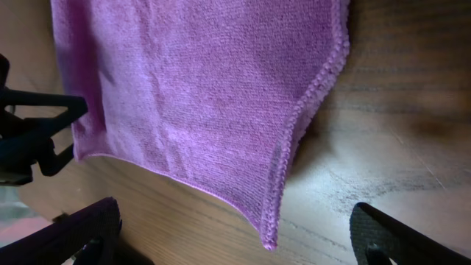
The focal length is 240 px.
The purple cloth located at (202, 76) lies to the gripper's left.
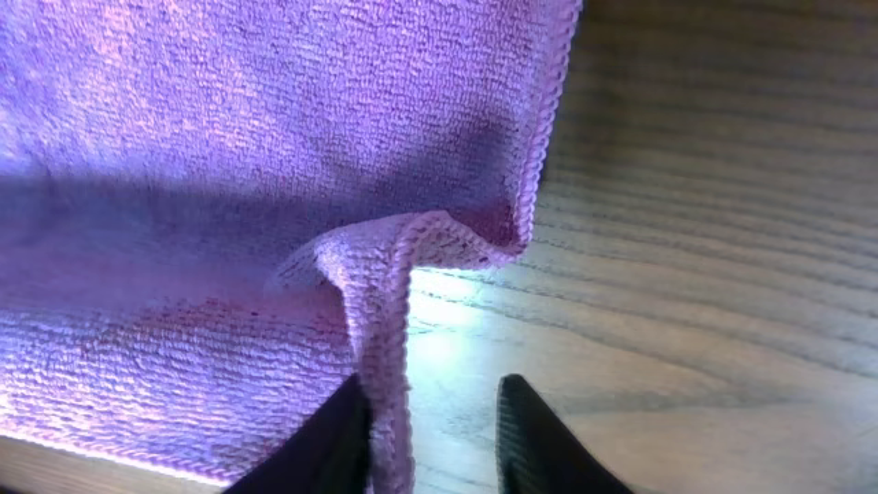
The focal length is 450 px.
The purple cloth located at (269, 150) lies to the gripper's left.
